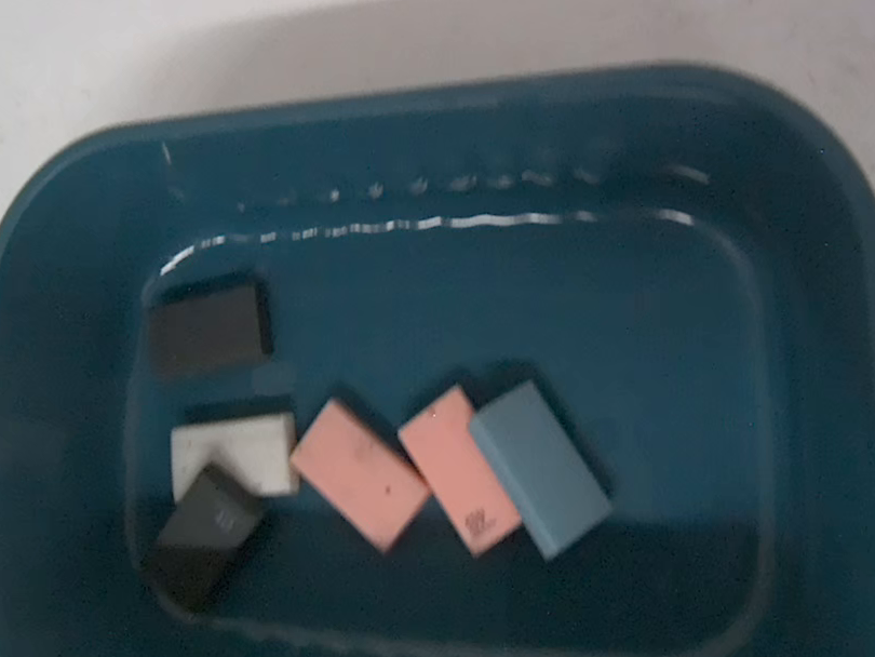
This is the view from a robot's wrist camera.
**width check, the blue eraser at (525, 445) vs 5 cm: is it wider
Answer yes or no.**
no

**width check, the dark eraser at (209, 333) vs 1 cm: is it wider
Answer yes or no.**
yes

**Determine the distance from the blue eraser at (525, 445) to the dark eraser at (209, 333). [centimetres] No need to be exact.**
12 cm

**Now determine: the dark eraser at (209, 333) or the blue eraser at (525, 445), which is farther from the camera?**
the dark eraser

